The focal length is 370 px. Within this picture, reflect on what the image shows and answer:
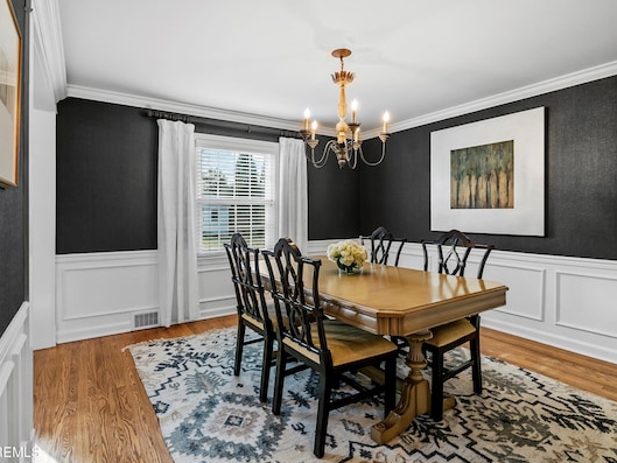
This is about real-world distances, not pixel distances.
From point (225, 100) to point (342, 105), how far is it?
1.71 m

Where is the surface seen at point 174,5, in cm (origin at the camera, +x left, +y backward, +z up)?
(80, -213, 134)

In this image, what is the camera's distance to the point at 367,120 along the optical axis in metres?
4.74

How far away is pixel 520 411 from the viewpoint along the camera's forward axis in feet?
7.58

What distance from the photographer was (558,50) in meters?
2.79

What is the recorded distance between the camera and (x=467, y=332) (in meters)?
2.37

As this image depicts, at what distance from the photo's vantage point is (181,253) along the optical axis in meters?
3.93

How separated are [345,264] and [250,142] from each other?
8.10ft

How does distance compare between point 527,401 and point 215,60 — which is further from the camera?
point 215,60

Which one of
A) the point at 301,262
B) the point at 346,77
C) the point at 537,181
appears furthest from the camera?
the point at 537,181

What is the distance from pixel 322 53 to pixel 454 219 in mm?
2465

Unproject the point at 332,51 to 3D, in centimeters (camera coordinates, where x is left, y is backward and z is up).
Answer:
(-18, -272, 134)

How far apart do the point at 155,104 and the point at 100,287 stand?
198 cm

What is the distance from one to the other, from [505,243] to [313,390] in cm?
256

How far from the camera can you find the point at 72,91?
11.1ft

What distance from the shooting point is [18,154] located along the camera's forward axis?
1.36 m

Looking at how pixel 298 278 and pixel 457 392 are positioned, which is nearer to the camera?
pixel 298 278

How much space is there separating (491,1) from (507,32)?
45 centimetres

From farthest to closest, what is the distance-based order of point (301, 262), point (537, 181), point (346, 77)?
1. point (537, 181)
2. point (346, 77)
3. point (301, 262)

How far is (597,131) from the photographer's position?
125 inches

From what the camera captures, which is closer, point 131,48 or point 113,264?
point 131,48

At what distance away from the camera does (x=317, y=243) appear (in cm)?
520

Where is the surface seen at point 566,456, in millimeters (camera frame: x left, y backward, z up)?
(-1293, -1904, -1130)
